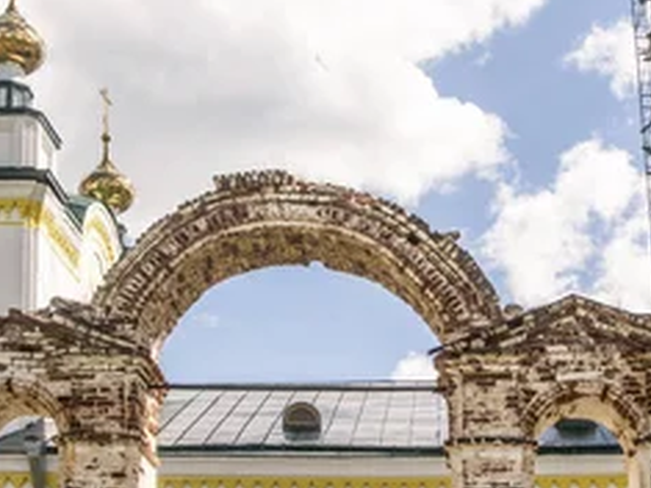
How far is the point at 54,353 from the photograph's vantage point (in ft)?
54.5

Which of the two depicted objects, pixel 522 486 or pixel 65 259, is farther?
pixel 65 259

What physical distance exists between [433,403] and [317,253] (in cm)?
870

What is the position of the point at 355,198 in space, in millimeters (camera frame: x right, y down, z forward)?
(308, -464, 17056)

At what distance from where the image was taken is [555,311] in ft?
54.1

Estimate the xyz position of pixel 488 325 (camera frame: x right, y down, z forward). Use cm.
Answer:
(159, 80, 1646)

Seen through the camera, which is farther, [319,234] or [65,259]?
[65,259]

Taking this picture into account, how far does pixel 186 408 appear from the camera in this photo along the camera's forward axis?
84.9 feet

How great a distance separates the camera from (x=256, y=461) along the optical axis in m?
23.3

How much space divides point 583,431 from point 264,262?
23.4 ft

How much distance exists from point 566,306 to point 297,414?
8563 millimetres

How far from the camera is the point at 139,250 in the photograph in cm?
1700

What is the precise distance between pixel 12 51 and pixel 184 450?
329 inches

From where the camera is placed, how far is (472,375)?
53.7 ft

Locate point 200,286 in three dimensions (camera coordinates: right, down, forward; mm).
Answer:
(-1312, 450, 17808)

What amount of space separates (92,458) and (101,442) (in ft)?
0.58

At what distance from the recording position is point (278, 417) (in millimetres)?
25099

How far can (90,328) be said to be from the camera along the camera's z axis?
16667 mm

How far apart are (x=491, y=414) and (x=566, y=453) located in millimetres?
6537

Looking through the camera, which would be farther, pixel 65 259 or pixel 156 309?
pixel 65 259

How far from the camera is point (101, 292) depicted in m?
16.9
